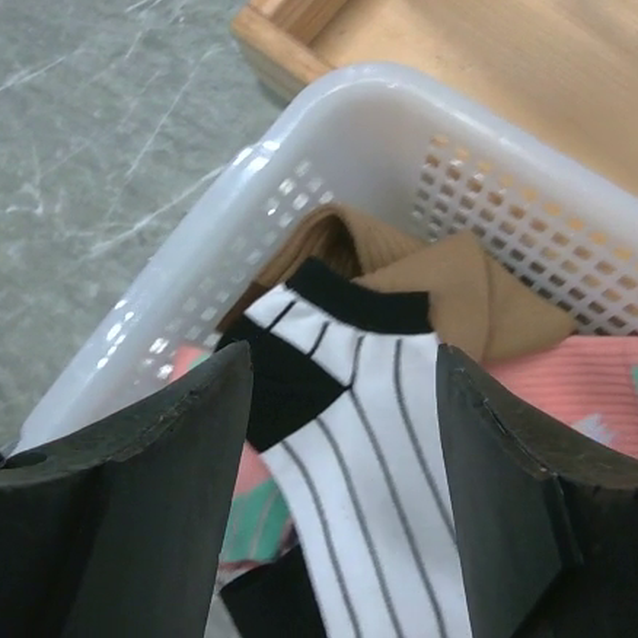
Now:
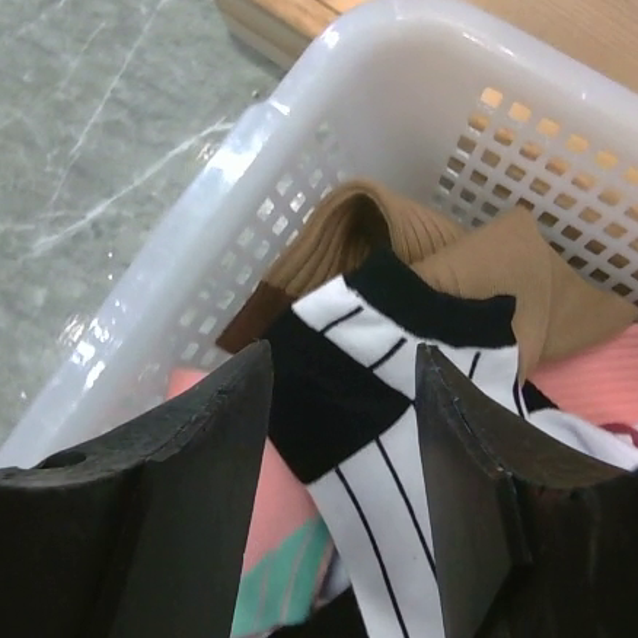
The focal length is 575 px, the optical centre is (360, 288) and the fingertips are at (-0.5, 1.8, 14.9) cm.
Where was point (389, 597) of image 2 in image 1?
[327, 547]
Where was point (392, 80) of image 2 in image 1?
[361, 127]
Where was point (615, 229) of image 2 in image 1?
[549, 252]
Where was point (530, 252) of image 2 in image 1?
[468, 269]
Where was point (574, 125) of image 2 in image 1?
[502, 168]
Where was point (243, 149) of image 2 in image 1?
[238, 179]
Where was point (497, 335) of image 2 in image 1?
[416, 328]
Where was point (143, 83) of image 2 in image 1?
[186, 121]
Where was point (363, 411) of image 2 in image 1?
[304, 393]
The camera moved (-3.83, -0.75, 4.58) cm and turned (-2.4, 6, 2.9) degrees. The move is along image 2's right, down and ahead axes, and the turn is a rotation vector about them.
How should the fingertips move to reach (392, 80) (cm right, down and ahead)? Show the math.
Match in image 1: (361, 127)
Lens distortion: small
Without the rotation = (361, 127) rotated by (2.4, -6, -2.9) degrees = (291, 101)
Parallax in x = 291 - 392 = -101 px
Pixels from centre = 291 - 360 = -69 px
Depth = (focal length * move right - pixels from centre * move ahead) / parallax = (575 * (-3.83) - (-69) * 4.58) / (-101) = (-2202.25 - (-316.02)) / (-101) = -1886.23 / (-101) = 18.7 cm
Right of the camera = (x - centre x) * depth / focal length = (392 - 360) * 18.7 / 575 = 1.0 cm
Down from the camera = (y - centre y) * depth / focal length = (80 - 288) * 18.7 / 575 = -6.8 cm
Offset = (right, down, depth) - fingertips = (1.0, -6.8, 18.7) - (-0.5, 1.8, 14.9) = (1.5, -8.6, 3.8) cm
Is that point where the fingertips would close? no
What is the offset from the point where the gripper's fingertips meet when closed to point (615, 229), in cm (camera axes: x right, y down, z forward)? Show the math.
Match in image 1: (549, 252)
Lens distortion: small
Without the rotation = (549, 252) rotated by (2.4, -6, -2.9) degrees = (482, 221)
Parallax in x = 482 - 615 = -133 px
Pixels from centre = 482 - 360 = 122 px
Depth = (focal length * move right - pixels from centre * move ahead) / parallax = (575 * (-3.83) - 122 * 4.58) / (-133) = (-2202.25 - 558.76) / (-133) = -2761.01 / (-133) = 20.8 cm
Right of the camera = (x - centre x) * depth / focal length = (615 - 360) * 20.8 / 575 = 9.2 cm
Down from the camera = (y - centre y) * depth / focal length = (229 - 288) * 20.8 / 575 = -2.1 cm
Offset = (right, down, depth) - fingertips = (9.2, -2.1, 20.8) - (-0.5, 1.8, 14.9) = (9.7, -3.9, 5.9) cm
Is that point where the fingertips would close? no
